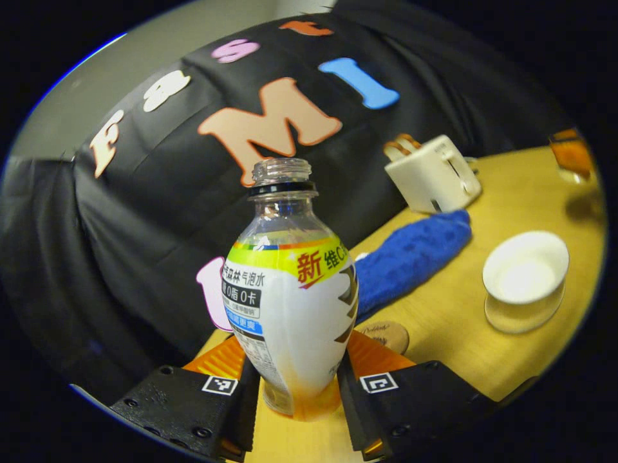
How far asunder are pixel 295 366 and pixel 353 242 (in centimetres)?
65.9

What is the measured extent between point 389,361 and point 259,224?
9.8 cm

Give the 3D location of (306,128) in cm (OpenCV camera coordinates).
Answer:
(-0.6, -38.4, 60.4)

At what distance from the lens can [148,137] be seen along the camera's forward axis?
0.583m

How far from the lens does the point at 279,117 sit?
58.4 centimetres

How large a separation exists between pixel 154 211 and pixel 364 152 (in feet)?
2.746

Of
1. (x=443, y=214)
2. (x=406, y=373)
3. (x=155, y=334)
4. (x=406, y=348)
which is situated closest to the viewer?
(x=406, y=373)

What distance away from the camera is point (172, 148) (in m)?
0.598

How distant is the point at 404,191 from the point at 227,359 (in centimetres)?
62.9

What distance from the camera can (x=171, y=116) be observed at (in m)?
0.569

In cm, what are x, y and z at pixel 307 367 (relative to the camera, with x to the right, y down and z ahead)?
(0.0, 7.0, 7.4)

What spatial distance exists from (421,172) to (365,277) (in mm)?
300

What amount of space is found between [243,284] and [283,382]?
67mm

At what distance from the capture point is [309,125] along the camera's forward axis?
60.2 cm

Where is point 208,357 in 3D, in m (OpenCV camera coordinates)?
(-0.052, 0.075, 0.079)

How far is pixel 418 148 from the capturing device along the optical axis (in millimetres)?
446

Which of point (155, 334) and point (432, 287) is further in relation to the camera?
point (155, 334)

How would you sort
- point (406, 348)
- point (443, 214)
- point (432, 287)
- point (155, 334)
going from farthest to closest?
1. point (155, 334)
2. point (443, 214)
3. point (432, 287)
4. point (406, 348)

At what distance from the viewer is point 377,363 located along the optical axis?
7.7 cm

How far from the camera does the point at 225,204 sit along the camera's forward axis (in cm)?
66.2

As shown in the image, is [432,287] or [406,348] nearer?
[406,348]

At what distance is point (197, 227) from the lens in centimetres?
68.0
